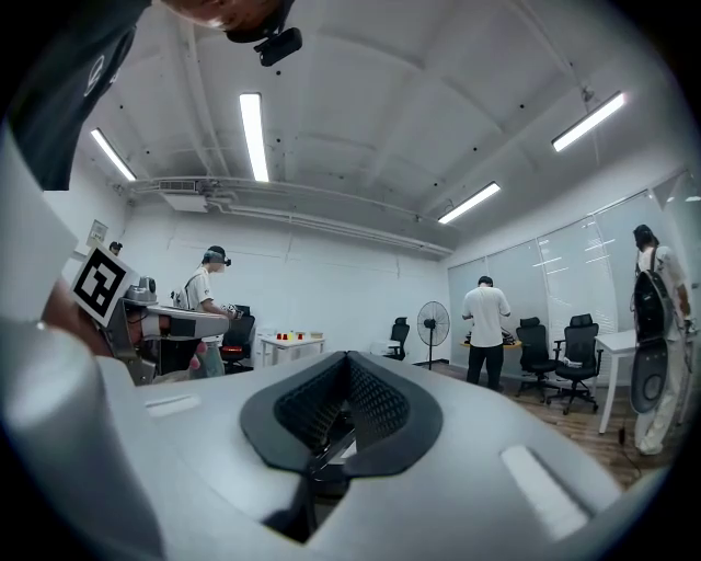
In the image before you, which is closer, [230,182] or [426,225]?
[230,182]

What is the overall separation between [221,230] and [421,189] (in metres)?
4.489

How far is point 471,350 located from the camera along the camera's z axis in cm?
178.9

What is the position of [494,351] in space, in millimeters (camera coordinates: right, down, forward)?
(1759, 925, 1504)

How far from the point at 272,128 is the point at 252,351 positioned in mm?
3806

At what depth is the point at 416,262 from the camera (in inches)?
165.17

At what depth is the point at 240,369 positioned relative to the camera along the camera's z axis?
2409 millimetres

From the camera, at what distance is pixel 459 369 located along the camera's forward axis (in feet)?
10.045

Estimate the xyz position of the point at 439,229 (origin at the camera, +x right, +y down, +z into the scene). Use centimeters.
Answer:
(264.0, -130.9, 435.8)

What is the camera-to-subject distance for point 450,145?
2193 millimetres

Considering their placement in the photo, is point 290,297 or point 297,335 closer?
point 297,335

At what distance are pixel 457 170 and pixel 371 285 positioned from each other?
3.037 metres

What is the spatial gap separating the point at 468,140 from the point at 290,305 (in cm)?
443.4

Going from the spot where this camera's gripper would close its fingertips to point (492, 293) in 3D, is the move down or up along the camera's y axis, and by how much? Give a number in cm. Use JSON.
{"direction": "down", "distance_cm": 17.7}

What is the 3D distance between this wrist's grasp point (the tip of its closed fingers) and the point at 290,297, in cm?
321.7

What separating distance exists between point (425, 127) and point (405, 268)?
3.027m

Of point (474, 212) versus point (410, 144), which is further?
point (474, 212)

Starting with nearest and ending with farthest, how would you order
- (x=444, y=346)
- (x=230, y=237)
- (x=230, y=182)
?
(x=230, y=182) < (x=230, y=237) < (x=444, y=346)

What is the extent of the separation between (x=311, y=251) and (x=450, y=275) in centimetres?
366.0

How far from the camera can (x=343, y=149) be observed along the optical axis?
2573 mm

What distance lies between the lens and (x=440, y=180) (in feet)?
9.922

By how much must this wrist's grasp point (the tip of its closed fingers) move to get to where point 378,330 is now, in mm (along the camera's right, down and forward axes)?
(654, 1165, 3365)

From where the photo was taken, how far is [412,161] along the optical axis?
270.4 cm

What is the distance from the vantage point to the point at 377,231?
10.709 ft

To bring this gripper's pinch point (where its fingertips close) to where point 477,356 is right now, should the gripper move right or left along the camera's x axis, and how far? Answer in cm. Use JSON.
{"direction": "right", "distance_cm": 167.2}

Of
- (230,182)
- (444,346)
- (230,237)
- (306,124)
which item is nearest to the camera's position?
(306,124)

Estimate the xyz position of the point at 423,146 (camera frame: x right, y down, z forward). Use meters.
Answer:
(1.321, -2.277, 2.348)
